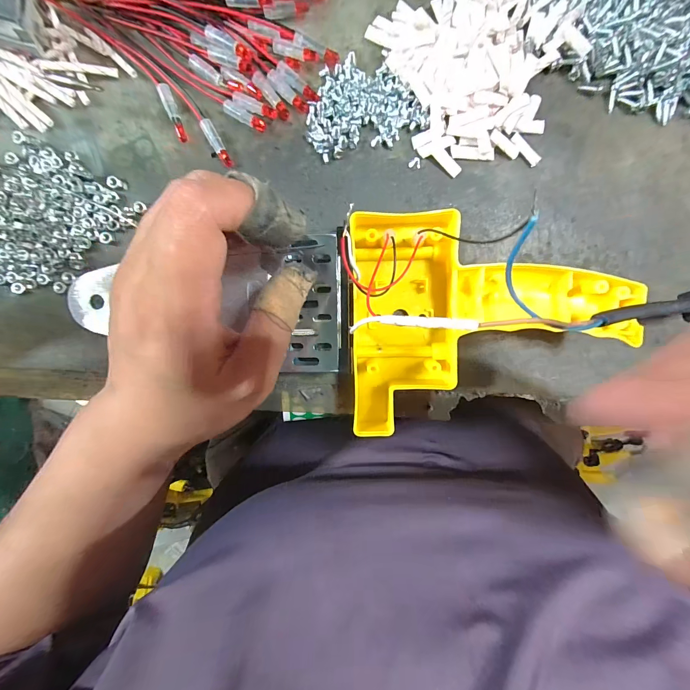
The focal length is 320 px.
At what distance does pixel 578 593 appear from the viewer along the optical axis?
12.6 centimetres

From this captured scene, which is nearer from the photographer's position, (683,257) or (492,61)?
(492,61)

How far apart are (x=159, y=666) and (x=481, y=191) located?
0.924 ft

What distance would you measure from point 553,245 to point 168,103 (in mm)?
246

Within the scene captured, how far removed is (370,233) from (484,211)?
0.078 meters

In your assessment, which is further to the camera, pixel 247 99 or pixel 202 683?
pixel 247 99

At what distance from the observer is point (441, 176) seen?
196 mm

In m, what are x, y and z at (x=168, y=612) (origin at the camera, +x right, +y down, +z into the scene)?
(-0.078, 0.118, 0.141)

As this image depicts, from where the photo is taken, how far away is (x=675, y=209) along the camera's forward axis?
20.4 centimetres

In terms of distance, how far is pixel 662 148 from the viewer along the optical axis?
19.8 cm

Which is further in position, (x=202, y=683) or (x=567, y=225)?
(x=567, y=225)

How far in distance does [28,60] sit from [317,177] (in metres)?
0.166

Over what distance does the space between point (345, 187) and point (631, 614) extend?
0.238m

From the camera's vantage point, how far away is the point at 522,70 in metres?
0.185

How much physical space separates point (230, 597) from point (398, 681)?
0.236 ft

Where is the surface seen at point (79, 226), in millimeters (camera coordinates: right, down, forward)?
(-155, -69, 187)

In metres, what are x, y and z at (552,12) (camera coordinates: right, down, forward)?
(0.116, -0.185, 0.179)

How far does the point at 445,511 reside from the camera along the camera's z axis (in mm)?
160

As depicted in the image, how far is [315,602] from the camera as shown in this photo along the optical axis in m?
0.130

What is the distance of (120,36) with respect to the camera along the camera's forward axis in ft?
0.593

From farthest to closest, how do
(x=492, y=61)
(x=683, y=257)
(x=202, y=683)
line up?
(x=683, y=257) > (x=492, y=61) > (x=202, y=683)

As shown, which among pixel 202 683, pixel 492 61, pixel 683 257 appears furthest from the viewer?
pixel 683 257

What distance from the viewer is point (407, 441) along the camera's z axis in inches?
9.28
